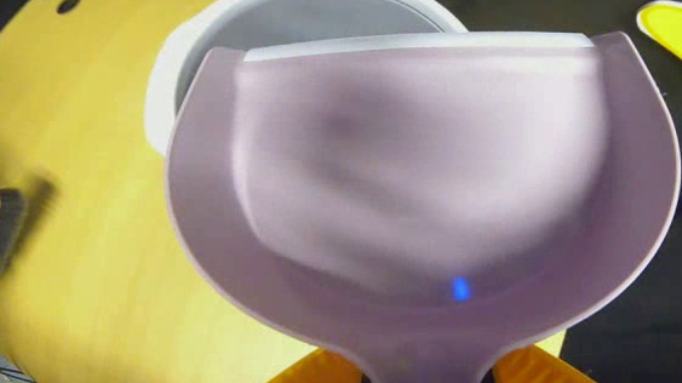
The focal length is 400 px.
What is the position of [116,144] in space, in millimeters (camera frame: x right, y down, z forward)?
(-316, -63, 472)

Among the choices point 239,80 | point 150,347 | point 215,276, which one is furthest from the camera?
point 150,347

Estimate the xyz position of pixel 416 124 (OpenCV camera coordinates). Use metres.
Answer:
(0.034, -0.035, 0.174)

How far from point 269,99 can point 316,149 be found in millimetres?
39

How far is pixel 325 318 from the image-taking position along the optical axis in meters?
0.15

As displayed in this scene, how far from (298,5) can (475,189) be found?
24.0 cm

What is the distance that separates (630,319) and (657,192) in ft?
2.30

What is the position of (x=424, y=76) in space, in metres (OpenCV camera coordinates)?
(0.038, -0.061, 0.171)

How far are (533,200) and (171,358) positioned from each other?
1.470 feet

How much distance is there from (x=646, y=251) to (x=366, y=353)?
0.348 feet

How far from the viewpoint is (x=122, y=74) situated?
502mm

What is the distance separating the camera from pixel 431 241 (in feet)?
0.54

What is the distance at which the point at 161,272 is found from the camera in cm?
43.2

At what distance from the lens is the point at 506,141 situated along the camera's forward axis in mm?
164

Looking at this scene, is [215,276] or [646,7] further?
[646,7]

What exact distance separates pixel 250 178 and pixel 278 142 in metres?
0.02

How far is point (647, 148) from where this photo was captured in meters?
0.12

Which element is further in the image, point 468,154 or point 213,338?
point 213,338

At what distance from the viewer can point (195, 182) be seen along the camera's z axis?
16.5 cm

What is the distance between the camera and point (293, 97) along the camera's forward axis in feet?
0.61

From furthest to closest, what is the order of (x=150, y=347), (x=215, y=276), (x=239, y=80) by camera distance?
(x=150, y=347)
(x=239, y=80)
(x=215, y=276)

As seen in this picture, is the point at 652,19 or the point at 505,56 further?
the point at 652,19

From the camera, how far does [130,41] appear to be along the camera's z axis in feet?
1.70
